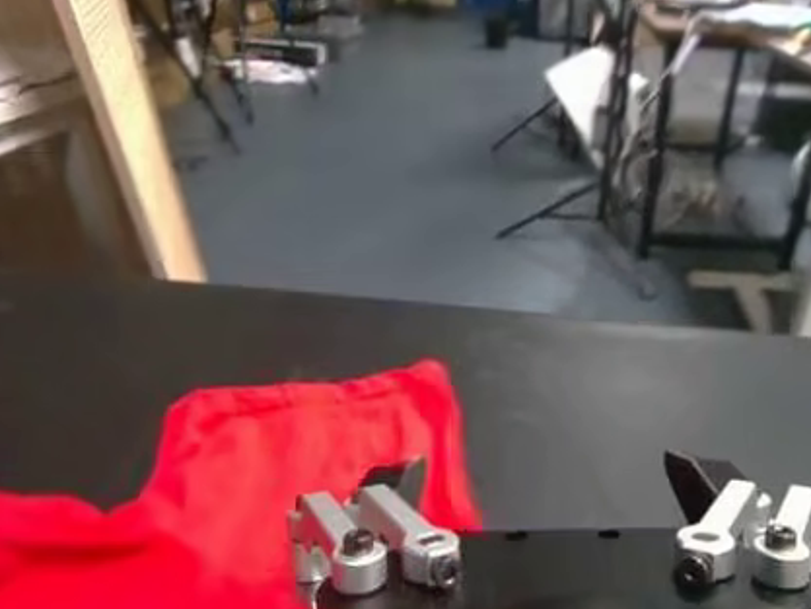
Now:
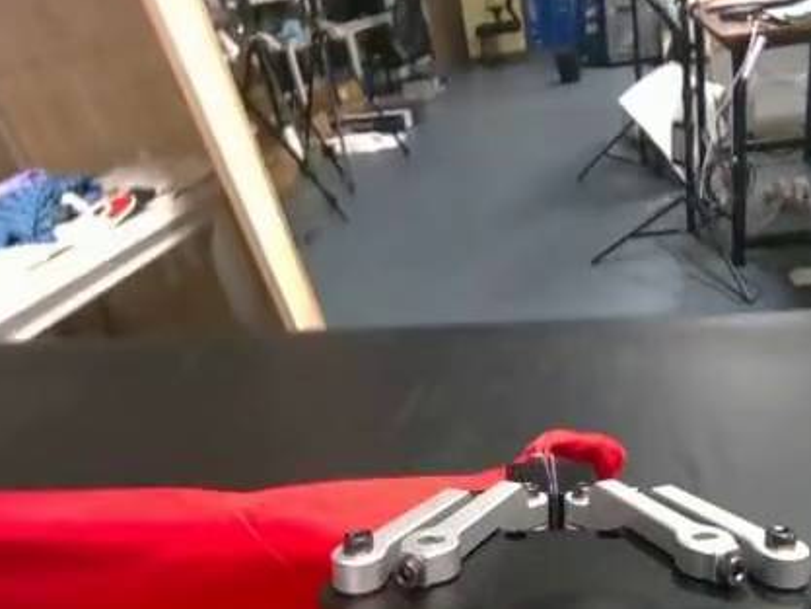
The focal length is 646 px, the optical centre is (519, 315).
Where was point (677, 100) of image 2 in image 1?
[603, 85]
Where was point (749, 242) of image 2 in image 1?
[654, 238]
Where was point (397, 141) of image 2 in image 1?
[306, 76]
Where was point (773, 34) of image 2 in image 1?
[705, 35]
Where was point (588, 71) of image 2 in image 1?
[515, 39]
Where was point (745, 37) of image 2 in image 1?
[679, 34]
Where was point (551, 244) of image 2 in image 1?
[457, 211]
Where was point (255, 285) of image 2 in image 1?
[117, 211]
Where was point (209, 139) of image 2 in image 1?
[70, 29]
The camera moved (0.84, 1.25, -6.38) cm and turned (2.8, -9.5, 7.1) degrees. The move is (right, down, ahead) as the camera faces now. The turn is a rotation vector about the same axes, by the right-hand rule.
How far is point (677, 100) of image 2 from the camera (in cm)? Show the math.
Same point in image 1: (603, 85)
Lens distortion: small
With the camera's turn undone = (603, 85) rotated by (-2.8, 9.5, -7.1) degrees = (685, 98)
Disparity in x = 685 − 677 = 8 px, too small to triangulate
Depth by eye ≈ 301.8 cm
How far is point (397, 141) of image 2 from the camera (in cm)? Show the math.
Same point in image 1: (306, 76)
Lens distortion: small
With the camera's turn undone = (306, 76) rotated by (-2.8, 9.5, -7.1) degrees = (398, 140)
Disparity in x = 398 − 397 = 1 px, too small to triangulate
Depth by eye ≈ 439.4 cm
